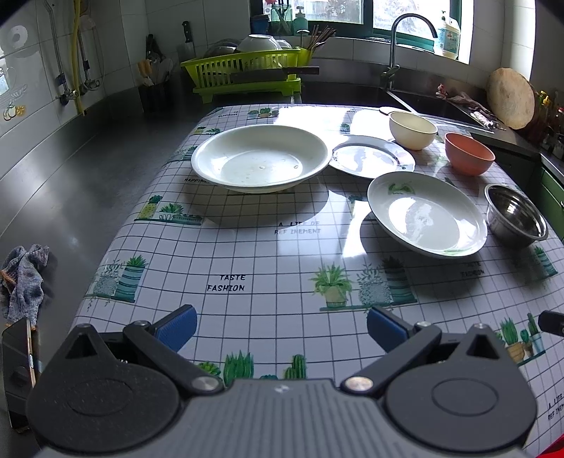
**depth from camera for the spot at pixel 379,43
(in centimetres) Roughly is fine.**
87 cm

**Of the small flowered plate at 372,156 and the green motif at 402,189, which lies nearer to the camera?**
The green motif

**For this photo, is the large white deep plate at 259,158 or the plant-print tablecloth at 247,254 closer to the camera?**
The plant-print tablecloth

